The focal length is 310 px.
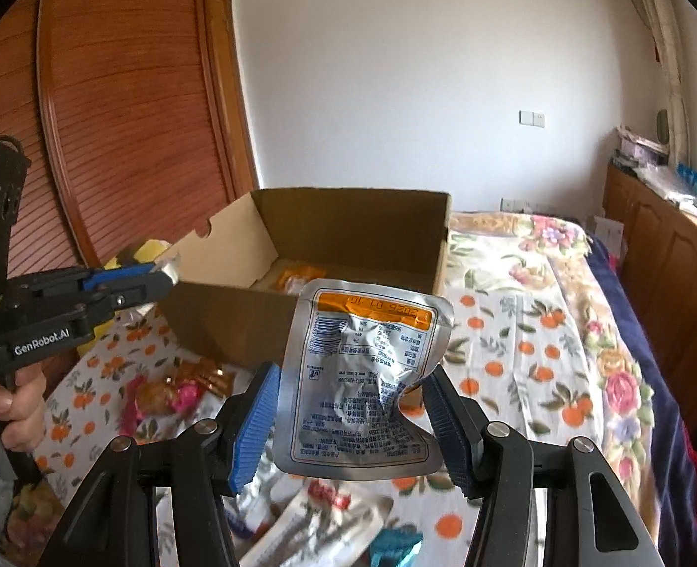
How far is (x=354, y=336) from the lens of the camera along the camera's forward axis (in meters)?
0.114

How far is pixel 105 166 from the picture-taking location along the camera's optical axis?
2.064 ft

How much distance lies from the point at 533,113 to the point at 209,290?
199.5 centimetres

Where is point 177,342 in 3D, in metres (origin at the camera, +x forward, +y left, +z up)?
(0.364, 0.232, -0.080)

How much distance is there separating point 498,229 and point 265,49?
6.290 feet

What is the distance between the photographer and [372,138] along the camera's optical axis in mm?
1842

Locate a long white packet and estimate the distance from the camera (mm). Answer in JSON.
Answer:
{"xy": [310, 536], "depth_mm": 169}

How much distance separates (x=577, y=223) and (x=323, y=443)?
2.195 meters

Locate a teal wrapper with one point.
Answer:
(392,561)

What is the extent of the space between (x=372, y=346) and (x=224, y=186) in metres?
1.260

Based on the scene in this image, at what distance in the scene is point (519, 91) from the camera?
135.4 cm

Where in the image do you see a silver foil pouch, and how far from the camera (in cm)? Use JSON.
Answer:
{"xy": [359, 382], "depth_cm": 10.4}

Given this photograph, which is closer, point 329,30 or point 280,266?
point 280,266

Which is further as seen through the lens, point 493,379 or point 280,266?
point 280,266

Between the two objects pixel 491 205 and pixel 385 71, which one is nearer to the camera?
pixel 385 71

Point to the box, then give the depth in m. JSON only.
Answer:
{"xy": [359, 238], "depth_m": 0.438}

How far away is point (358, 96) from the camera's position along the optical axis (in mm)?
1694

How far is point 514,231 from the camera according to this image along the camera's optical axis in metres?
1.053

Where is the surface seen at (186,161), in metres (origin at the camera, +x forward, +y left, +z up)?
(0.942, 0.591, 0.445)

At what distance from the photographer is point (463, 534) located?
0.158 metres

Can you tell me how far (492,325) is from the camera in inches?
13.15
